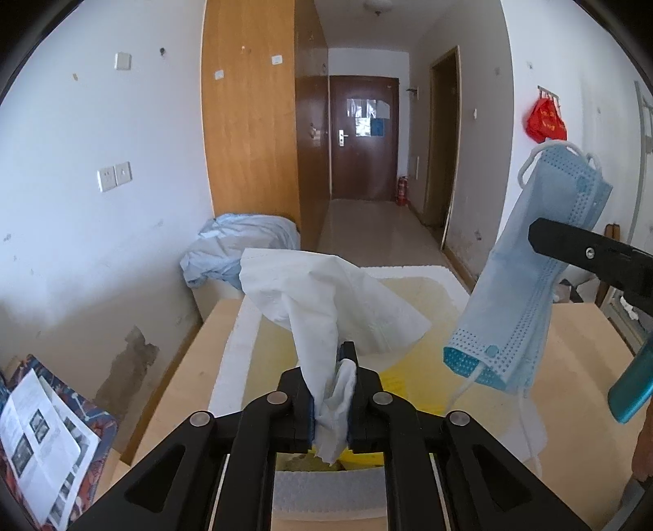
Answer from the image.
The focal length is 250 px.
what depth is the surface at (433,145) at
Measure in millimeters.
It's about 2294mm away.

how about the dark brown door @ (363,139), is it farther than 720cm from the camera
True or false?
False.

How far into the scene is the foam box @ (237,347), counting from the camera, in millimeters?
140mm.

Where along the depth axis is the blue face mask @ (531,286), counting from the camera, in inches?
The depth is 3.9in.

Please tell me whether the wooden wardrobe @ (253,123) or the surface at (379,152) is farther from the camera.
The surface at (379,152) is further.

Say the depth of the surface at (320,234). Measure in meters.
Somewhere near 2.620m.

